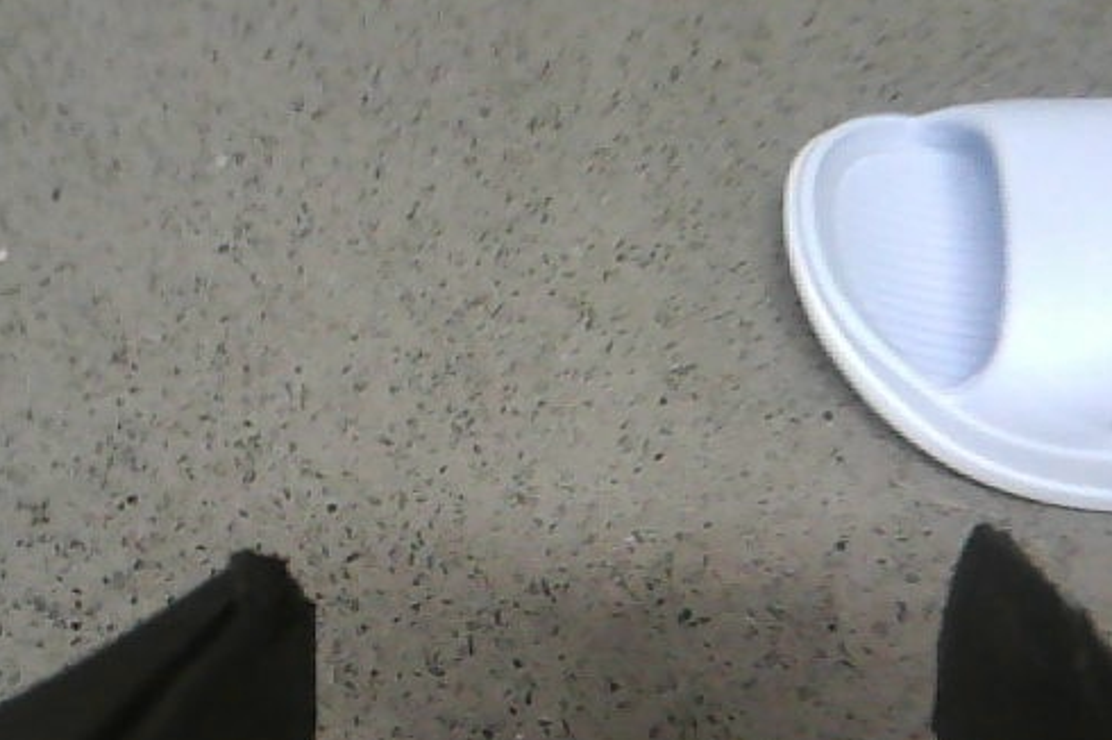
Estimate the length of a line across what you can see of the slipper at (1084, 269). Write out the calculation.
True size ≈ 9.7 cm
Opposite edges: (1075, 101), (1097, 509)
Size in the image = sqrt((1097 - 1075)^2 + (509 - 101)^2) = 409 px
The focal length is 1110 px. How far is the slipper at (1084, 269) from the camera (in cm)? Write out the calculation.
Depth = focal length * true size / size in the image = 1110 * 9.7 / 409 = 26.3 cm
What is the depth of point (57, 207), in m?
0.297
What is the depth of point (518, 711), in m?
0.245
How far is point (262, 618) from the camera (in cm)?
9.7
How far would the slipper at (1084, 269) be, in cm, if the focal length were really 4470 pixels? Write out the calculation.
Depth = focal length * true size / size in the image = 4470 * 9.7 / 409 = 106.0 cm
